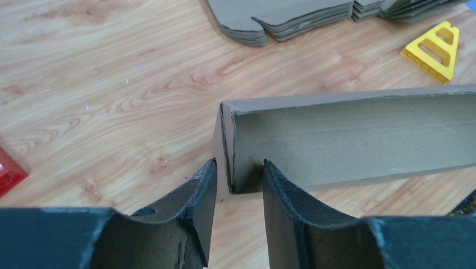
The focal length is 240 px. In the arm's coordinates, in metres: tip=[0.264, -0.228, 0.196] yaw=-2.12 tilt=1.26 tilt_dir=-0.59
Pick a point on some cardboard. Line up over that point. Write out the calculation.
Cardboard: at (375, 135)
Spot straight below the gripper: (239, 165)
Gap right in the picture ~ 0.095 m
Gap up in the picture ~ 0.024 m
Picture right, in the arm's axes = (cos(yaw), sin(yaw)) = (cos(-2.12), sin(-2.12)) = (-0.522, -0.853)
Picture up, in the arm's axes = (-sin(yaw), cos(yaw)) = (0.853, -0.522)
Move = gap right * picture right + gap up * picture up = 0.095 * (-0.522, -0.853) + 0.024 * (0.853, -0.522) = (-0.029, -0.094) m
Target = tip + move = (0.264, -0.228) + (-0.029, -0.094) = (0.235, -0.322) m
Length of the move = sqrt((-0.029)**2 + (-0.094)**2) = 0.098 m
Already lined up (within 0.02 m)? 0.098 >= 0.02, so no
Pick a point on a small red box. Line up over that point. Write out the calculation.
Small red box: at (14, 174)
Spot straight below the gripper: (239, 165)
Gap right in the picture ~ -0.248 m
Gap up in the picture ~ 0.022 m (measured parallel to the ground, though from here the point appears below the landing spot)
Picture right, in the arm's axes = (cos(yaw), sin(yaw)) = (cos(-2.12), sin(-2.12)) = (-0.522, -0.853)
Picture up, in the arm's axes = (-sin(yaw), cos(yaw)) = (0.853, -0.522)
Move = gap right * picture right + gap up * picture up = -0.248 * (-0.522, -0.853) + 0.022 * (0.853, -0.522) = (0.148, 0.200) m
Target = tip + move = (0.264, -0.228) + (0.148, 0.200) = (0.412, -0.028) m
Length of the move = sqrt(0.148**2 + 0.200**2) = 0.249 m
Already lined up (within 0.02 m)? 0.249 >= 0.02, so no
